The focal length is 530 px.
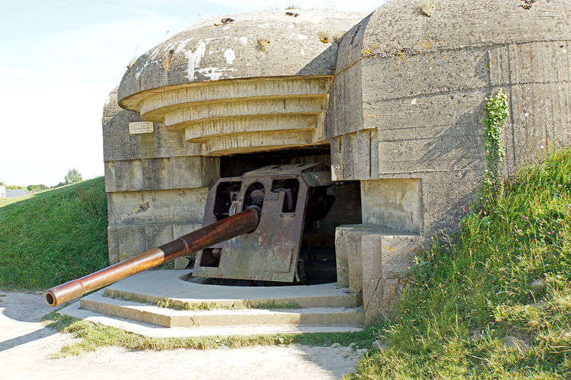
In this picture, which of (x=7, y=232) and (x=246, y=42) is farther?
(x=7, y=232)

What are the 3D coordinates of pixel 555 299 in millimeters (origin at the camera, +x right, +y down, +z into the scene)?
(1495, 608, 2903)

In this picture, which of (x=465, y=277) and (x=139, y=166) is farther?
(x=139, y=166)

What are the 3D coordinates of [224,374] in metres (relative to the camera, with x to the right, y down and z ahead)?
(-0.41, 1.24, 3.56)

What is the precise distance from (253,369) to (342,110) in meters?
2.37

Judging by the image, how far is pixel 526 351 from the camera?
8.94 feet

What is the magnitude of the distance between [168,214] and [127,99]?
5.99 ft

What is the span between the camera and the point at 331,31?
512cm

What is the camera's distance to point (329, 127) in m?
5.07

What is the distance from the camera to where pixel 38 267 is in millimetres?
7415

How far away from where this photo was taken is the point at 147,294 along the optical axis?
197 inches

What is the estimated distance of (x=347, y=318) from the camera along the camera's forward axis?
4.31 meters

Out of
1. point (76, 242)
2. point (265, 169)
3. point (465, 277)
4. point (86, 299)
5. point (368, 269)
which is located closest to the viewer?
point (465, 277)

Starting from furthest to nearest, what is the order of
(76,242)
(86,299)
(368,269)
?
(76,242) > (86,299) > (368,269)

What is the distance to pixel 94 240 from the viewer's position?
783 cm

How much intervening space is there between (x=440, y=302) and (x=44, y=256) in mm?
6048

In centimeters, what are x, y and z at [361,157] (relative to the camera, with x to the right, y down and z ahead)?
(66, -28, 452)

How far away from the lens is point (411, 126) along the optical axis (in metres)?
4.17

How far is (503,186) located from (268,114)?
2.34m

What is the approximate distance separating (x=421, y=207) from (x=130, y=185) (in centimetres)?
416

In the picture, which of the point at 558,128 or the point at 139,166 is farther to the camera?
the point at 139,166

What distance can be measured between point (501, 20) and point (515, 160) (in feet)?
3.51

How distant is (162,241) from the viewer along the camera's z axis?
6850mm
